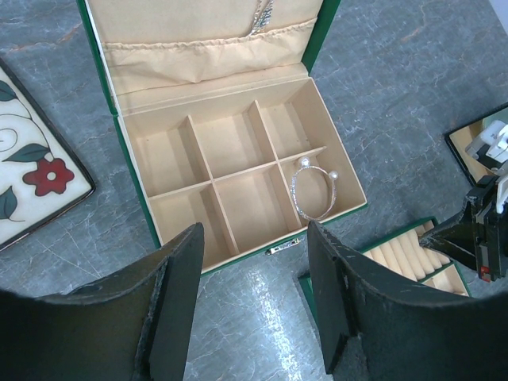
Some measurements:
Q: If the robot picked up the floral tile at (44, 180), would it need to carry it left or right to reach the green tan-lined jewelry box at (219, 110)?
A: right
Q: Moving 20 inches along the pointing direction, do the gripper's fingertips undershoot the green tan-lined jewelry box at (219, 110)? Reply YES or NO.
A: NO.
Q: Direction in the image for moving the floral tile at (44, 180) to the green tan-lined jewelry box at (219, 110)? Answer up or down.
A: up
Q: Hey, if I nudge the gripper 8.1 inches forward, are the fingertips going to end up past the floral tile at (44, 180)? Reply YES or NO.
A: YES.
